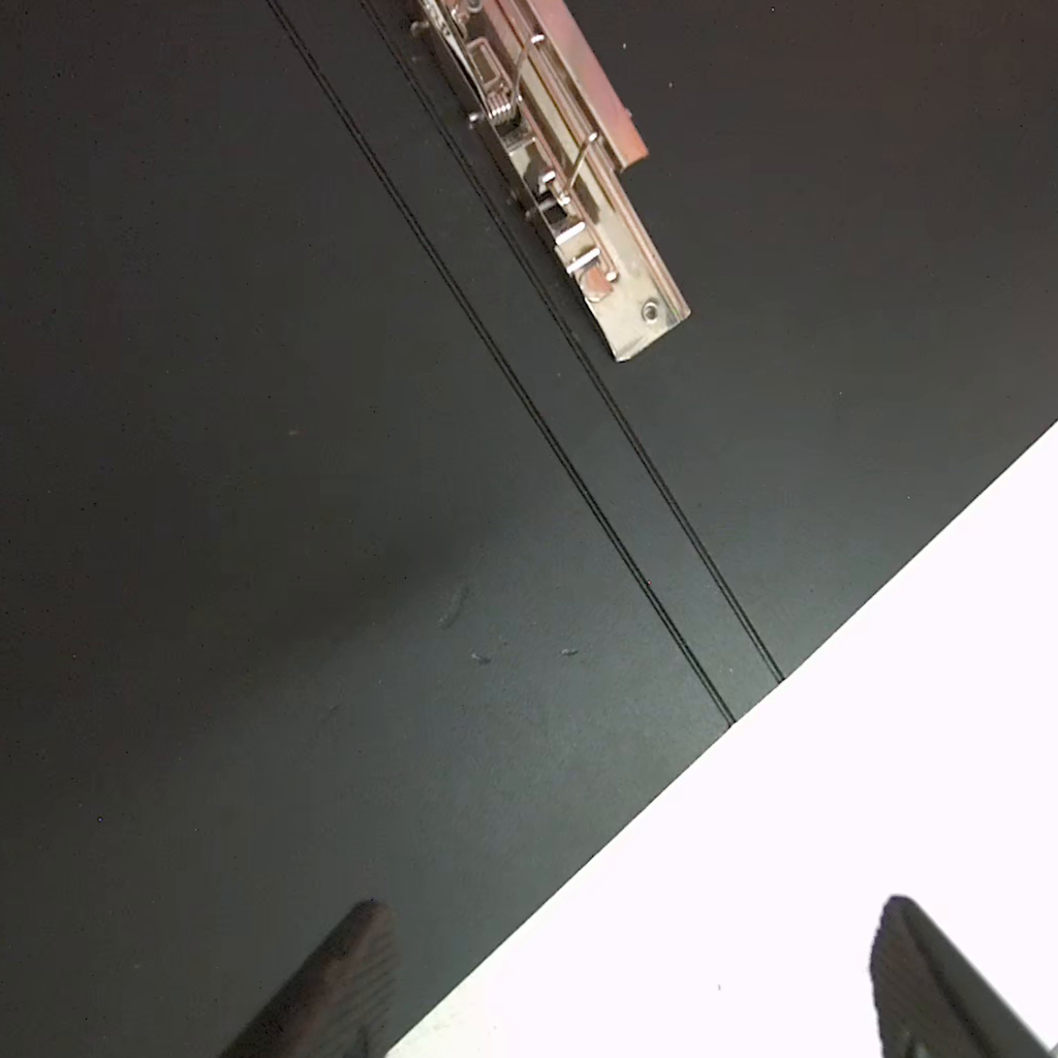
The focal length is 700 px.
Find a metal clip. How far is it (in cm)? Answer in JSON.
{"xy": [538, 97], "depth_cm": 17.9}
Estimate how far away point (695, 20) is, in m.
0.205
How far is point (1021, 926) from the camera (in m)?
0.258
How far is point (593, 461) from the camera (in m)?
0.199
